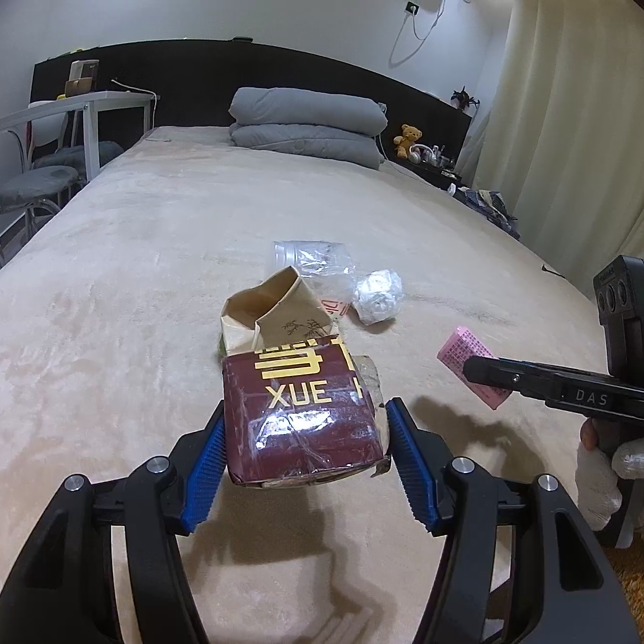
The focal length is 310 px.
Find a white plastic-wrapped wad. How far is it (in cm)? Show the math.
Location: (378, 294)
Edges: (371, 273), (385, 319)
Size in the image = sqrt((385 - 371)**2 + (319 - 273)**2) = 48 px
True size ~ 4.9 cm
Depth = focal length * true size / size in the image = 310 * 4.9 / 48 = 31.6 cm
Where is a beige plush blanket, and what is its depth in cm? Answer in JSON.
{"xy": [83, 358], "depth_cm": 19.3}
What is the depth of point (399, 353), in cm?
29.4
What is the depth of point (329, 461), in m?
0.09
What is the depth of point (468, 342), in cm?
19.8
